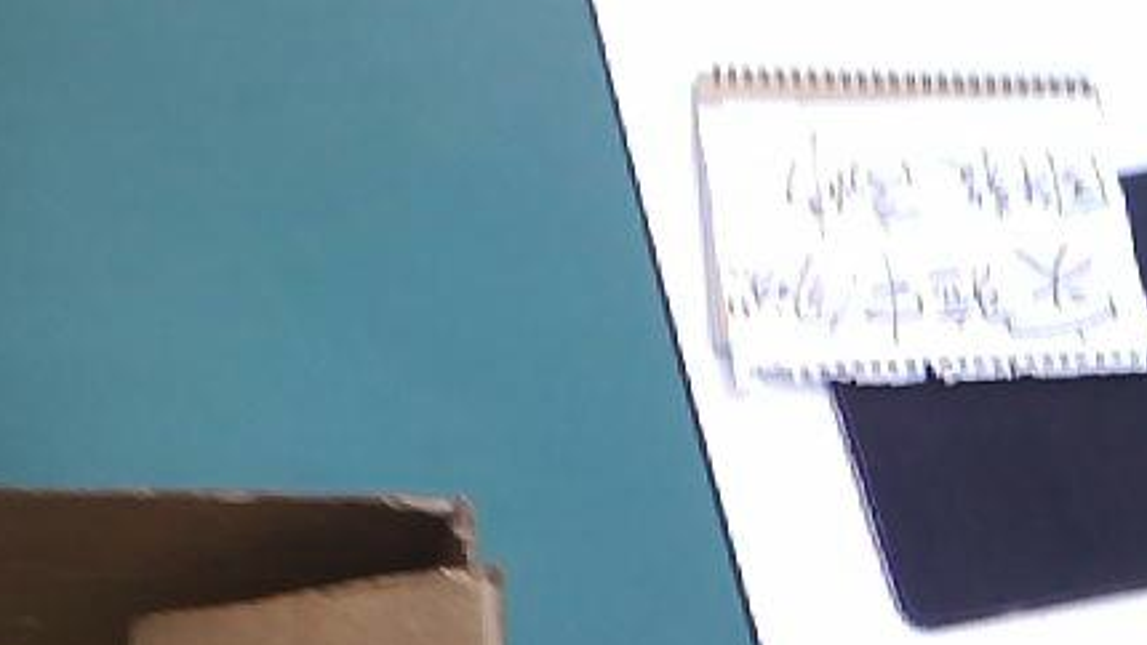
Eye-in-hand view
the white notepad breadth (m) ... 0.151
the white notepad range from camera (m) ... 0.467
